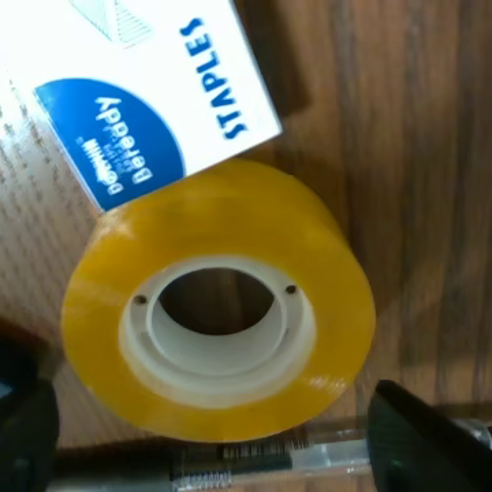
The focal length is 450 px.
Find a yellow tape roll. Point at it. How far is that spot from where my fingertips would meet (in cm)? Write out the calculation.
Where the fingertips would meet: pixel (203, 403), depth ≈ 9.5 cm
Yellow tape roll: pixel (224, 388), depth ≈ 9.2 cm
Forward = object depth - fingertip depth = 9.2 - 9.5 = -0.3 cm
Right of the fingertips ≈ 0.4 cm
Down from the fingertips ≈ -0.4 cm
Straight-line distance = √(forward² + right² + down²) = √((-0.3)² + 0.4² + (-0.4)²) = 0.6 cm
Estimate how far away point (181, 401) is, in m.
0.089
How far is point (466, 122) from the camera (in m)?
0.077
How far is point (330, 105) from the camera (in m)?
0.076
